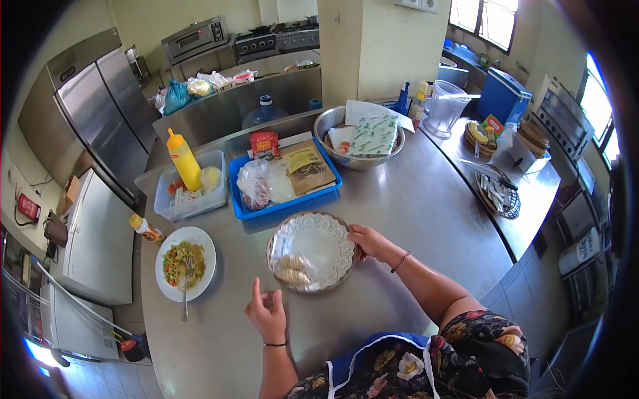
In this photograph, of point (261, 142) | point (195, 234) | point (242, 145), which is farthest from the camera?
point (242, 145)

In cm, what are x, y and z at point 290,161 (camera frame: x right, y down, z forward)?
(-6.8, -14.2, 64.6)

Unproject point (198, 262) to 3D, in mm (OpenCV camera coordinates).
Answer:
(-323, 161, 505)

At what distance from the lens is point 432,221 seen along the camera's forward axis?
1.783 feet

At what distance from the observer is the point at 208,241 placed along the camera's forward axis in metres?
0.517

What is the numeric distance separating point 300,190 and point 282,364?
0.461 meters

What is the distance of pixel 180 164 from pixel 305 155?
0.414 meters

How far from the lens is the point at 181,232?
0.543 meters

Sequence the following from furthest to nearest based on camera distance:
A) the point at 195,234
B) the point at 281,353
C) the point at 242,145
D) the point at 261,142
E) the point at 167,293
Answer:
the point at 242,145 → the point at 261,142 → the point at 195,234 → the point at 167,293 → the point at 281,353

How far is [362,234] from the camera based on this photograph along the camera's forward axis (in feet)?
1.483

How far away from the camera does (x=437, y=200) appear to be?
1.905 ft

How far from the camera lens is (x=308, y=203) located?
602mm

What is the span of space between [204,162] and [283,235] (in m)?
0.398

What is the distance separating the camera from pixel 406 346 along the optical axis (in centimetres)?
21.3

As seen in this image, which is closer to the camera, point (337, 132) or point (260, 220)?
point (260, 220)

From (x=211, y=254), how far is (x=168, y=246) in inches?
6.93

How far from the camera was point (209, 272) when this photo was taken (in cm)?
47.1

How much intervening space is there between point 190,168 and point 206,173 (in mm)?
62

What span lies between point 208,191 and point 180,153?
0.157m

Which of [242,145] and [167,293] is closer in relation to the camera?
[167,293]

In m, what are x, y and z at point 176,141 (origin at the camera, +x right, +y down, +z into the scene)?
(-0.416, -0.198, 0.510)

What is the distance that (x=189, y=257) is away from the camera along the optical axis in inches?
20.00
